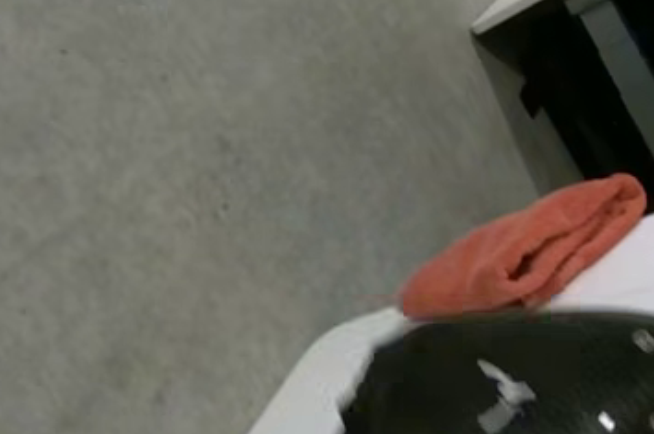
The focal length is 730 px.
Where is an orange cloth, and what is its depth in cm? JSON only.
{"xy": [516, 262], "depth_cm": 67.0}
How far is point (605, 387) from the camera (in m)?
0.198
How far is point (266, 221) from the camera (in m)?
0.956
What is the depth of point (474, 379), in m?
0.213
